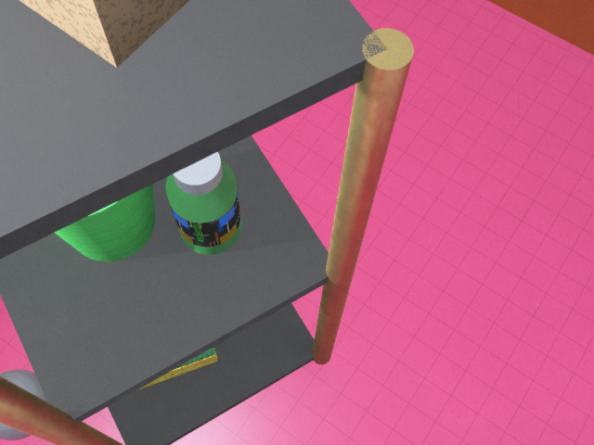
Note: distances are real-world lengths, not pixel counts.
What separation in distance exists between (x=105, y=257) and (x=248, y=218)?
0.340ft

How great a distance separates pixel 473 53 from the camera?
0.888 meters

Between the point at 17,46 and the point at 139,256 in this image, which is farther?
the point at 139,256

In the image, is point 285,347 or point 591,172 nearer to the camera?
point 285,347

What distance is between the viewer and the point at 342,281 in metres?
0.481

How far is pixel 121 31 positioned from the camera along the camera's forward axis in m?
0.248

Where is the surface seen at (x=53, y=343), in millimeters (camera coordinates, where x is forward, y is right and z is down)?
(463, -163, 81)

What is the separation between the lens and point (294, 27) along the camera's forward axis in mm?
269

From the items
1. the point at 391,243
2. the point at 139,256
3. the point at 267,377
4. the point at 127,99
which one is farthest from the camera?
the point at 391,243

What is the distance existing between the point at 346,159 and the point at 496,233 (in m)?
0.493

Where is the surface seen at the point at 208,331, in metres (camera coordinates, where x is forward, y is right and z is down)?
(0.468, -0.060, 0.074)

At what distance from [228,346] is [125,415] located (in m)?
0.121

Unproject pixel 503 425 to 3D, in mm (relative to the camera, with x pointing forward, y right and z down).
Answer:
(697, 208, 205)

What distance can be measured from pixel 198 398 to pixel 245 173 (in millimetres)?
279

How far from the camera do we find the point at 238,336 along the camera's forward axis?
716 mm

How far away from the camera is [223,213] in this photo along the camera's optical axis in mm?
440

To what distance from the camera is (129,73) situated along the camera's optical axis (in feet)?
0.847

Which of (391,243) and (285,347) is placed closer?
(285,347)

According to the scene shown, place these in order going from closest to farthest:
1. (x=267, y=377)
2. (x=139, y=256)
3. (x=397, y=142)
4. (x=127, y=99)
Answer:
1. (x=127, y=99)
2. (x=139, y=256)
3. (x=267, y=377)
4. (x=397, y=142)

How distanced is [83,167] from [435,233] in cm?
59.0

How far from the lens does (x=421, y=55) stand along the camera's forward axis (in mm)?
885

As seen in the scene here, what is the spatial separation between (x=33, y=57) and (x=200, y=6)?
0.066 m

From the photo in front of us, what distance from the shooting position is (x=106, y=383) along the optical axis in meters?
0.453
